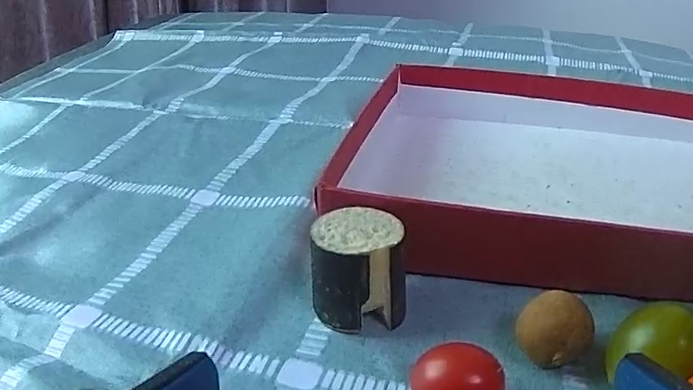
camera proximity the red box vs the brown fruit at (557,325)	the brown fruit
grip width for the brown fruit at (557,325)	2.6cm
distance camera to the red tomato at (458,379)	16.7cm
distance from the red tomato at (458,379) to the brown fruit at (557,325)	4.2cm
